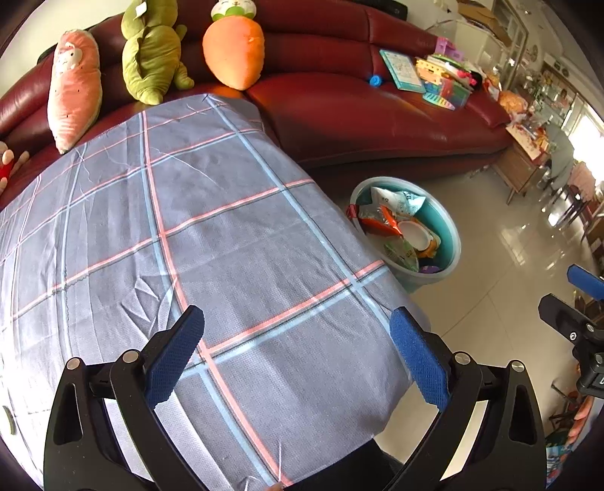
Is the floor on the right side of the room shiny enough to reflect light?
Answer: Yes, the pale floor shows bright reflections.
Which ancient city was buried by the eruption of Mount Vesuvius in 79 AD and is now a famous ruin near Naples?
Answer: Pompeii was buried by that eruption.
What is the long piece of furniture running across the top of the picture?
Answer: A dark red sofa
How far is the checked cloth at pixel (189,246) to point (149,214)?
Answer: 85 millimetres
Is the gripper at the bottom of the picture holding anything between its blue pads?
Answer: No, the gripper's jaws are open and there is nothing held between them.
